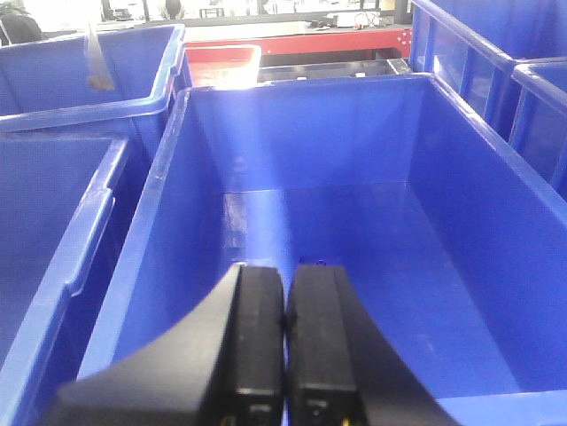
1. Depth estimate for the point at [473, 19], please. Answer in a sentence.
The z-distance from the camera to the point at [473, 19] is 996 millimetres.
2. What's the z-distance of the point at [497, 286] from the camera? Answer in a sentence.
Measured from the camera, the point at [497, 286] is 440 millimetres away.
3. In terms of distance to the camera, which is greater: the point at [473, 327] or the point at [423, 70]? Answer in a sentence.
Checking the point at [473, 327] against the point at [423, 70], the farther from the camera turns out to be the point at [423, 70].
